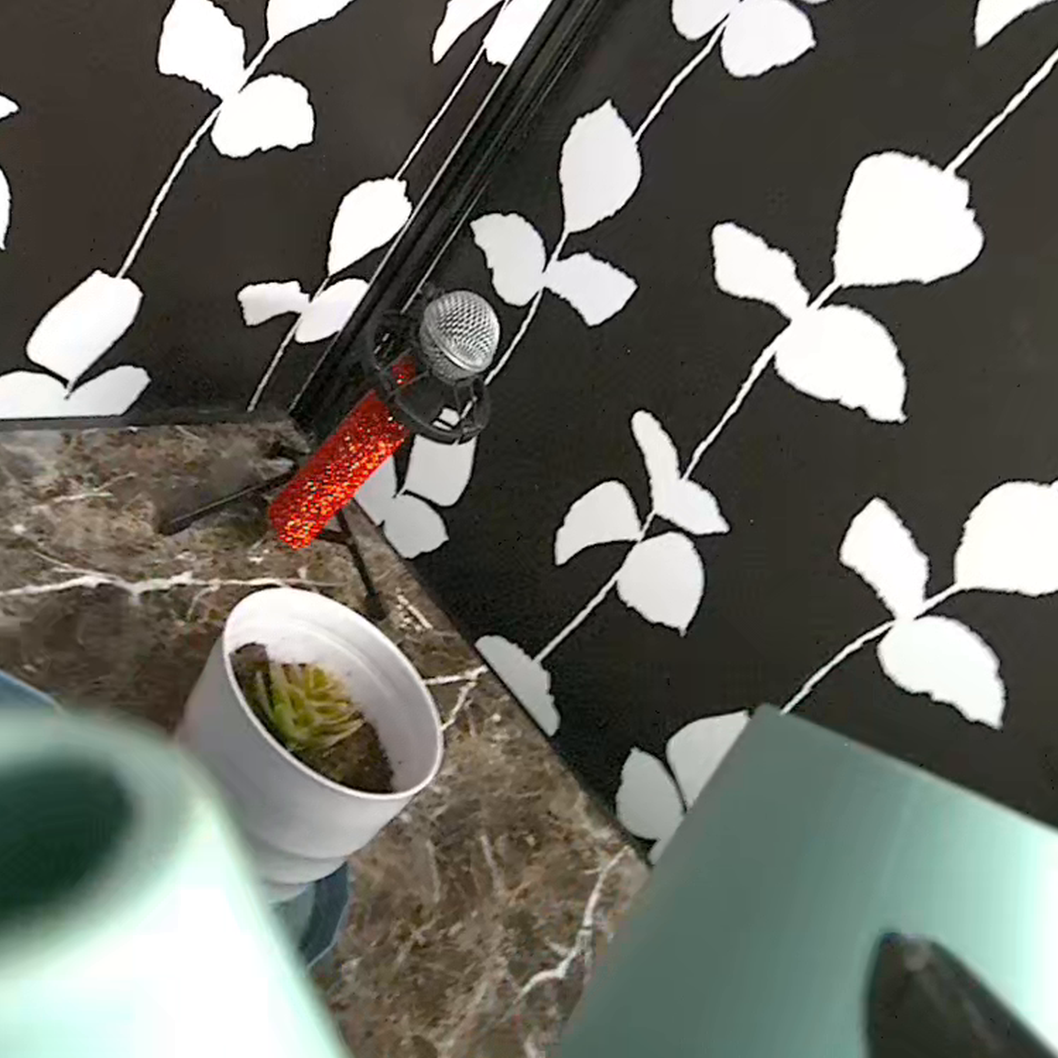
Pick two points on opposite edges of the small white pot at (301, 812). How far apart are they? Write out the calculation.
Actual size ≈ 12.9 cm
Opposite edges: (237, 604), (373, 836)
Size in pixels = √((373 - 237)² + (836 - 604)²) = 269 px
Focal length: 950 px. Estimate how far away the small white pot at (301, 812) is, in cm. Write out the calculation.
Depth = focal length × actual size / size in pixels = 950 × 12.9 / 269 = 45.6 cm
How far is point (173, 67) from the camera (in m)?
0.60
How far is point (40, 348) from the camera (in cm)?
68.7
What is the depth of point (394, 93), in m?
0.77
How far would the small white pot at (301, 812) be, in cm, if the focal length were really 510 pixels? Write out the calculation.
Depth = focal length × actual size / size in pixels = 510 × 12.9 / 269 = 24.5 cm
